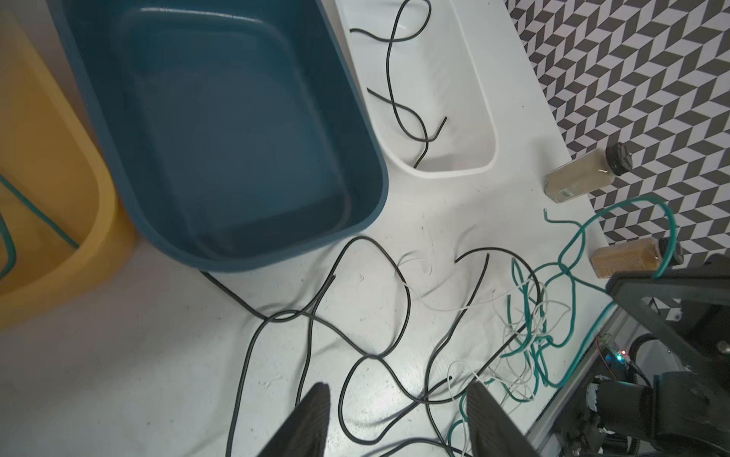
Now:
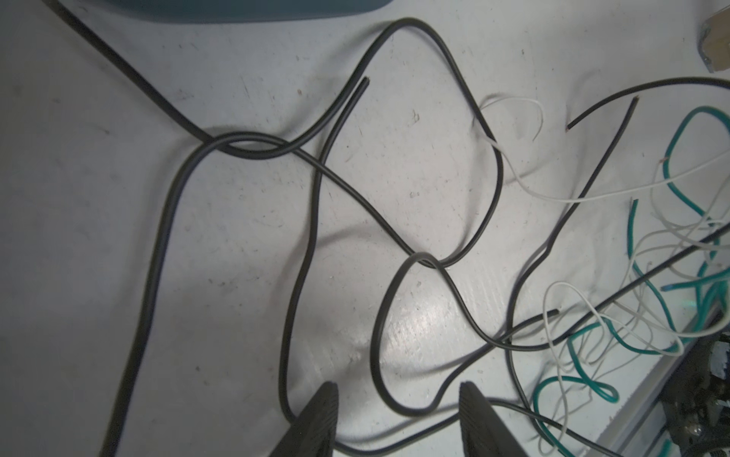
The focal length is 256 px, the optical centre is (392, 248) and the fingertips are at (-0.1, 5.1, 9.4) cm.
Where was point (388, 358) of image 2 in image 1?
[351, 416]
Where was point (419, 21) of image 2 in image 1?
[363, 236]
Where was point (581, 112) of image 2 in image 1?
[464, 251]
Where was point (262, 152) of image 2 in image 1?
[287, 318]
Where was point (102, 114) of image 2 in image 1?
[217, 311]
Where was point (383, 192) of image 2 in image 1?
[345, 321]
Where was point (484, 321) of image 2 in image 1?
[410, 387]
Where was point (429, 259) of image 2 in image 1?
[372, 354]
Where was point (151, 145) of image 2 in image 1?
[235, 319]
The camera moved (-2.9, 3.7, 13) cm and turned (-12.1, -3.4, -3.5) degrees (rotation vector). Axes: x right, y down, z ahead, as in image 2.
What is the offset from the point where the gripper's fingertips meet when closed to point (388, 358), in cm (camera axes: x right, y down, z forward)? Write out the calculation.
In image 1: (351, 416)
Lens distortion: small
With the camera's turn undone = (351, 416) rotated by (12.1, 3.4, 3.5) degrees = (362, 344)
Disparity in x = 362 - 388 = -26 px
Pixels from centre = 362 - 392 = -30 px
Depth = (focal length * move right - pixels from centre * move ahead) / disparity = (256 * (-2.9) - (-30) * 13) / (-26) = (-742.4 - (-390)) / (-26) = -352.4 / (-26) = 13.6 cm
Right of the camera ~ -0.2 cm
Down from the camera ~ 5.4 cm
Offset = (right, down, depth) - fingertips = (-0.2, 5.4, 13.6) - (-0.1, 5.1, 9.4) = (-0.1, 0.3, 4.2) cm
Is that point where the fingertips would close? no
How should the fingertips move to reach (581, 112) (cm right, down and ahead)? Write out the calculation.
In image 1: (464, 251)
Lens distortion: small
With the camera's turn undone = (464, 251) rotated by (12.1, 3.4, 3.5) degrees = (484, 201)
Disparity in x = 484 - 581 = -97 px
Pixels from centre = 484 - 392 = 92 px
Depth = (focal length * move right - pixels from centre * move ahead) / disparity = (256 * (-2.9) - 92 * 13) / (-97) = (-742.4 - 1196) / (-97) = -1938.4 / (-97) = 20.0 cm
Right of the camera ~ 14.7 cm
Down from the camera ~ -10.1 cm
Offset = (right, down, depth) - fingertips = (14.7, -10.1, 20.0) - (-0.1, 5.1, 9.4) = (14.8, -15.2, 10.6) cm
Is that point where the fingertips would close? no
